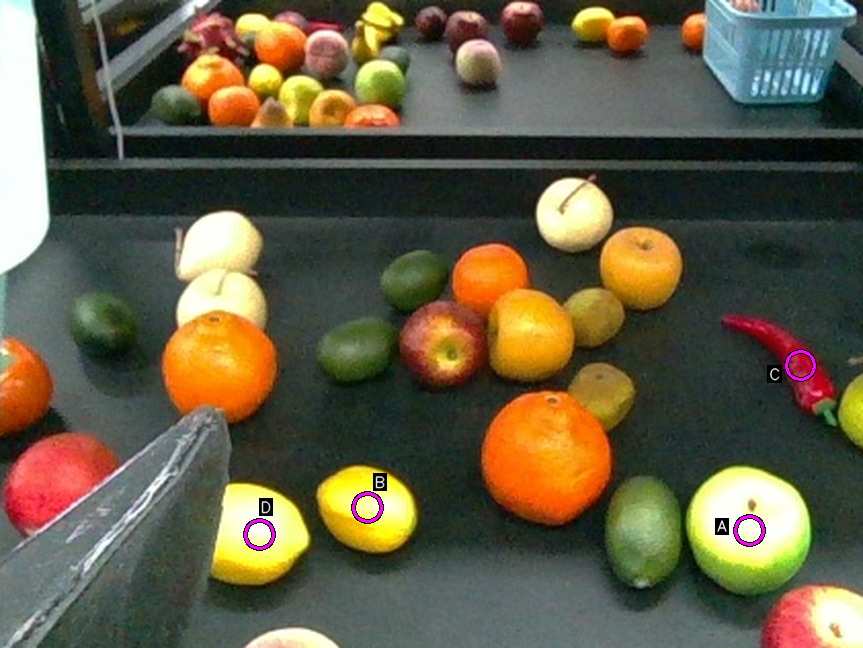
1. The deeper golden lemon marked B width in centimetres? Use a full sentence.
The estimated width of the deeper golden lemon marked B is 7.3cm.
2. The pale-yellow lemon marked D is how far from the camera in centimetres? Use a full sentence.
From the look of it, the pale-yellow lemon marked D is 55.7cm from the camera.
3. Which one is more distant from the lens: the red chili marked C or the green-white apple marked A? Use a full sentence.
Of the red chili marked C and the green-white apple marked A, the more distant from the viewpoint is the red chili.
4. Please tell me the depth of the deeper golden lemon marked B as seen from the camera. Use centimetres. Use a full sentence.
From where the picture was taken, the deeper golden lemon marked B is about 58.4cm away.
